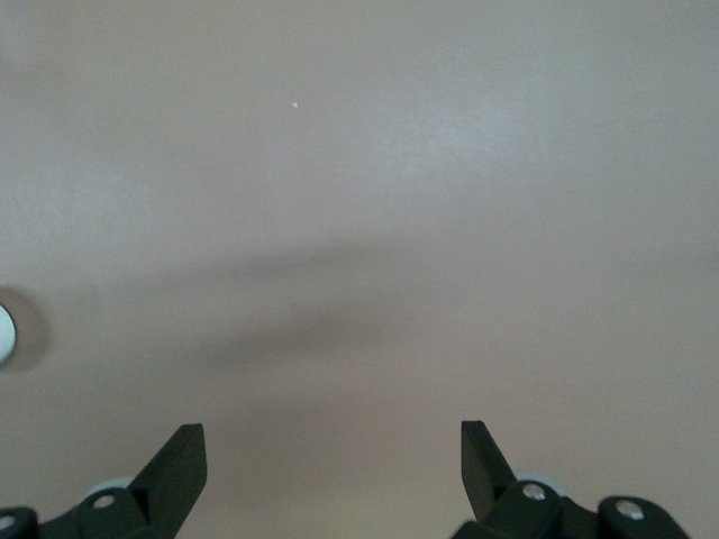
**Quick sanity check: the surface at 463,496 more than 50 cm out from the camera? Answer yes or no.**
yes

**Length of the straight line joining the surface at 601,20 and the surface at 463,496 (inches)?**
24.7 in

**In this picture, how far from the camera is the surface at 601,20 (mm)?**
487 mm

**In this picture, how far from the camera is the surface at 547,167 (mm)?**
520 mm

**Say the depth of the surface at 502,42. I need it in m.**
0.497 m

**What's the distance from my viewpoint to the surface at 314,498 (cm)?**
62.3 cm

